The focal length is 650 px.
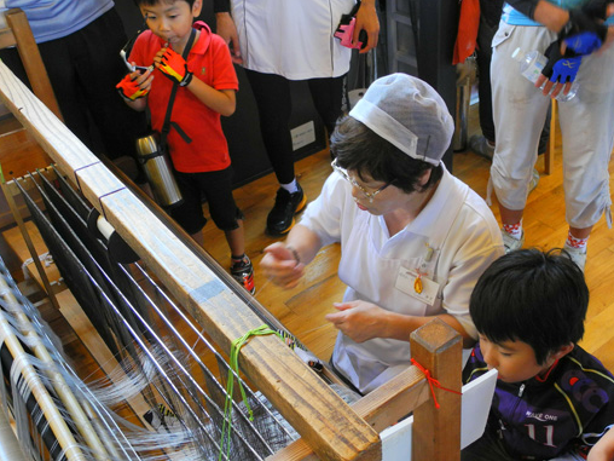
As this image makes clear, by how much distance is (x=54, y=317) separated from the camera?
1981 mm

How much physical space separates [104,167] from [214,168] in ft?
3.56

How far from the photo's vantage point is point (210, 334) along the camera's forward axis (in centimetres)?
79

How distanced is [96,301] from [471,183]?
1.93m

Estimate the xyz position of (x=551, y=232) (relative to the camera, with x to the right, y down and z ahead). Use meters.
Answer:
(0.97, 0.01, 2.52)

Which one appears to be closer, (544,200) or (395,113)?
(395,113)

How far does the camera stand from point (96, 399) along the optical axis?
1111mm

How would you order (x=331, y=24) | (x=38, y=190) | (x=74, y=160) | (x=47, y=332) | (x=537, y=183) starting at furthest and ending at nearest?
1. (x=537, y=183)
2. (x=331, y=24)
3. (x=38, y=190)
4. (x=47, y=332)
5. (x=74, y=160)

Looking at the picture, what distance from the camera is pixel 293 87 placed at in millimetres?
2983

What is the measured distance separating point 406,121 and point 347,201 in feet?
1.09

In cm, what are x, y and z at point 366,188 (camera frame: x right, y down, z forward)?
(12, -8, 129)

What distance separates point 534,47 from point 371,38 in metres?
0.66

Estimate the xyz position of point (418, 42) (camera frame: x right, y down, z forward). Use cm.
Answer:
(42, -69, 240)

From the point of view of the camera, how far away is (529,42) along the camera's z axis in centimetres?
192

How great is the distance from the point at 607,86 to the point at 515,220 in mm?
621

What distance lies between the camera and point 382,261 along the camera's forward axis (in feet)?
4.74

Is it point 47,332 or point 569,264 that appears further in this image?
point 47,332

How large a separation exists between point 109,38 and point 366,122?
4.65ft

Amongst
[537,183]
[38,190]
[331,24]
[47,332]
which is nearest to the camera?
[47,332]

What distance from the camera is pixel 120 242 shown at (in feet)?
3.53

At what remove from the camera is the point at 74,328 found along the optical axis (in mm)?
1819

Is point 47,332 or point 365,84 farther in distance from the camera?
point 365,84

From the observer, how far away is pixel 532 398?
1.25 metres
